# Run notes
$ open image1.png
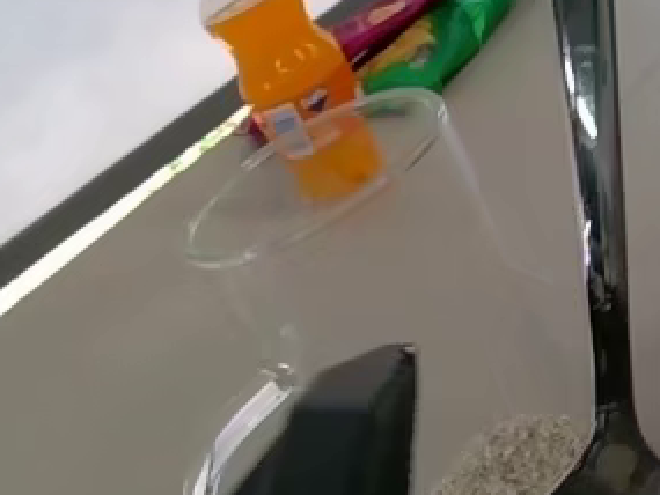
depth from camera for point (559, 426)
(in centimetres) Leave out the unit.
25.9

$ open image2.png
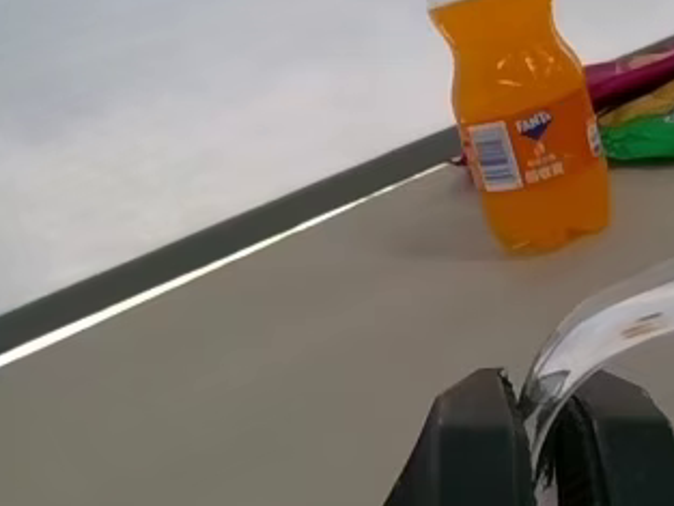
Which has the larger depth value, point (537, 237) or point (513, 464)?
point (537, 237)

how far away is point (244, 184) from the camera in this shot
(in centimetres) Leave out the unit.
72.8

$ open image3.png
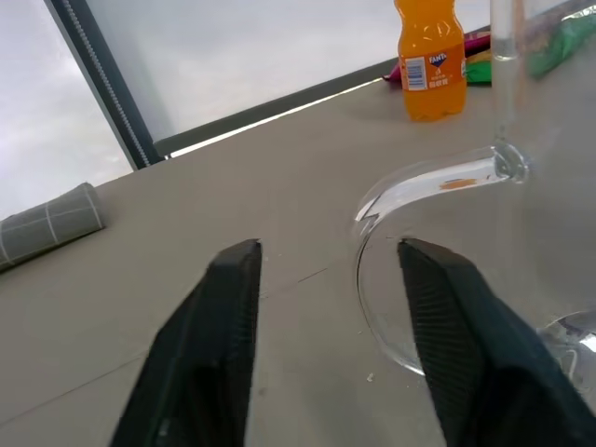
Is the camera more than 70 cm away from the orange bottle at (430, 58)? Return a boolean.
false

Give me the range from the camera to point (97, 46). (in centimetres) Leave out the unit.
59.0

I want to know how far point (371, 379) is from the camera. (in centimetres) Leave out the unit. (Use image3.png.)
13.2

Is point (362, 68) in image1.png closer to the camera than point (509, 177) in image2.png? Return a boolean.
false

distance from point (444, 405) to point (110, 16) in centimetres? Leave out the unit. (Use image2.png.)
66.5

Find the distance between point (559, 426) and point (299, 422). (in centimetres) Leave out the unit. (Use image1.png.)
19.3

